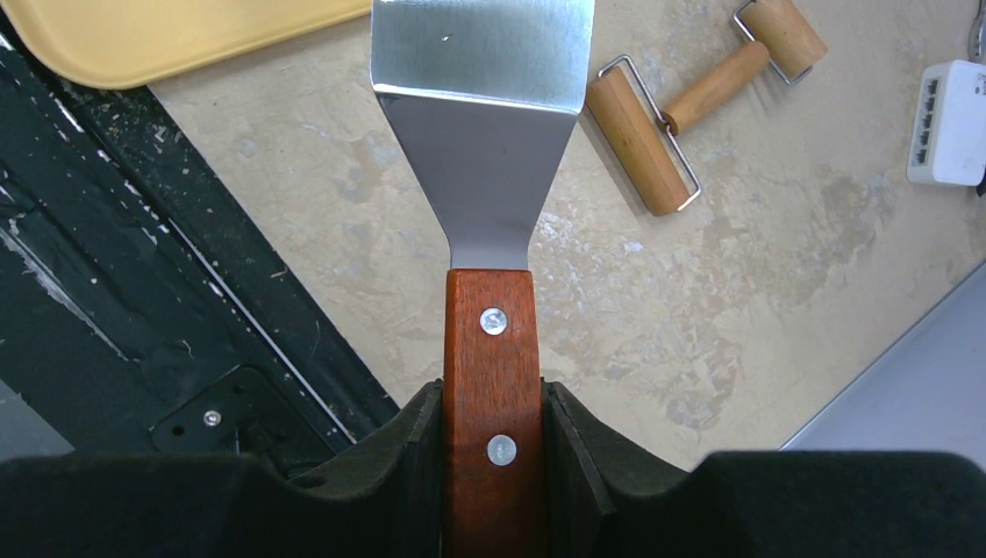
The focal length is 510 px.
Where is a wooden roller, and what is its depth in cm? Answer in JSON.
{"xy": [621, 116], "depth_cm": 33.3}
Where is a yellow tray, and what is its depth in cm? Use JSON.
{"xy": [118, 43], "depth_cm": 26.1}
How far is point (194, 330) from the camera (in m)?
0.294
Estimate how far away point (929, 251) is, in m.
0.485
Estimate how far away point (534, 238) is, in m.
0.356
